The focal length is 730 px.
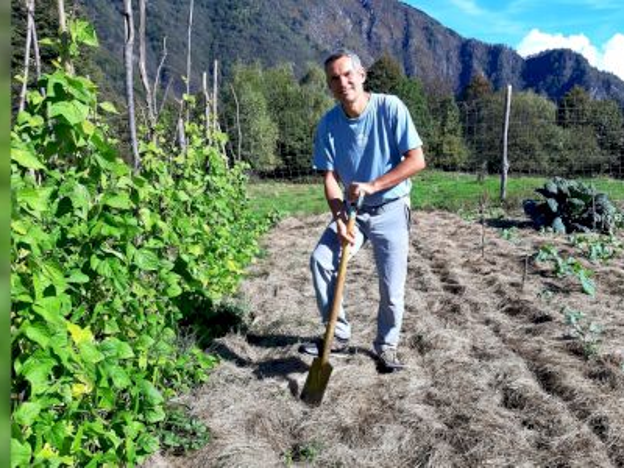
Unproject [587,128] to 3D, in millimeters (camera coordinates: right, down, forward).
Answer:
(6269, -2395, 16378)

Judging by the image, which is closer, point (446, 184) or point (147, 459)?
point (147, 459)

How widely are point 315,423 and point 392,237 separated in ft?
3.45

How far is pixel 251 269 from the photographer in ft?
24.2

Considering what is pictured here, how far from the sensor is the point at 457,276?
6727mm

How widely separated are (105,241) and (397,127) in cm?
161

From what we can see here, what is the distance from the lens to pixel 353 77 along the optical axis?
3.64 m

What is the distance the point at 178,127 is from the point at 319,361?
401 cm

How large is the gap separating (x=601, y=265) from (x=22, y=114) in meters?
6.30

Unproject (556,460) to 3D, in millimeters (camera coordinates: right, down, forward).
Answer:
(997, 926, 2942)

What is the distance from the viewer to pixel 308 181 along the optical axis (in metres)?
25.3

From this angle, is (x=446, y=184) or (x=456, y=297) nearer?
(x=456, y=297)

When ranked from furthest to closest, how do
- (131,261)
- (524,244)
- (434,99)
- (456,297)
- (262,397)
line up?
(434,99) > (524,244) > (456,297) > (262,397) > (131,261)

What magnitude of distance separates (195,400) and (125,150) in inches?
771

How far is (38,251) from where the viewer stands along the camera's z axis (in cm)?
188

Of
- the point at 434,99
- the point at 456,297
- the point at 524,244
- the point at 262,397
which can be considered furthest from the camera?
the point at 434,99

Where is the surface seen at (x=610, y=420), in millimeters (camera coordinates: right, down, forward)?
(1338, 834, 3218)

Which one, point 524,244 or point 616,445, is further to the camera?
point 524,244

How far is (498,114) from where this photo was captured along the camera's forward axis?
23.4 m

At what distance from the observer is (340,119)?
3.88 m

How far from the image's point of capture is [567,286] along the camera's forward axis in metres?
6.17

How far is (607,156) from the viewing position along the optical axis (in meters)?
15.9

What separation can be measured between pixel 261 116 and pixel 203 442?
31.6 m
